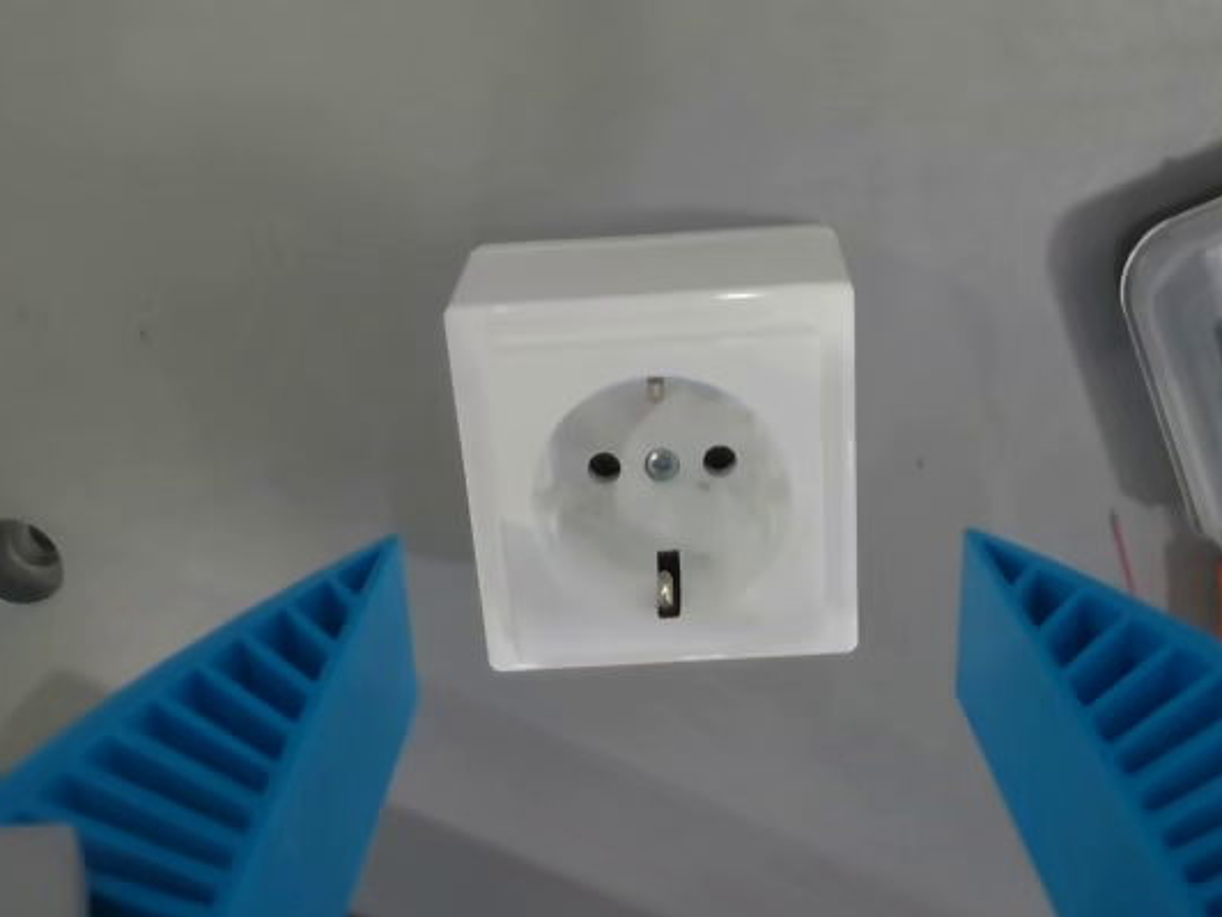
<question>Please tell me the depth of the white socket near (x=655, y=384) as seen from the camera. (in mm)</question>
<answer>The z-distance from the camera to the white socket near (x=655, y=384) is 222 mm.</answer>
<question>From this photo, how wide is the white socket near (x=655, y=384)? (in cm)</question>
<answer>The breadth of the white socket near (x=655, y=384) is about 6.0 cm.</answer>
